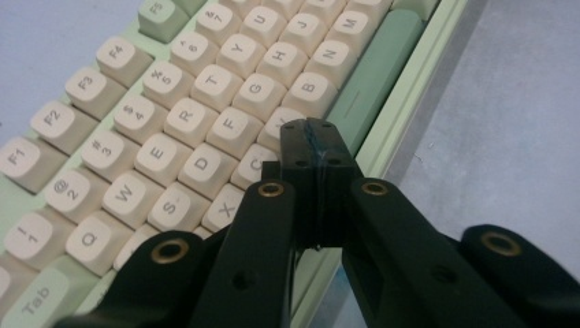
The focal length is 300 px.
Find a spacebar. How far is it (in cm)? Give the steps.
Pixel: (367, 88)
Endpoints: (356, 67), (391, 87)
Span in the image = √((391 - 356)² + (87 - 67)²) = 40 px
Physical span ≈ 1.7 cm
Depth = focal length × physical span / span in the image = 300 × 1.7 / 40 = 12.8 cm
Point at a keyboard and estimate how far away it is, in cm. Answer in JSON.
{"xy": [133, 163], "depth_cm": 11.7}
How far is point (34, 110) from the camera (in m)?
0.18
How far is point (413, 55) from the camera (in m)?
0.13
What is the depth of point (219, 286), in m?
0.05
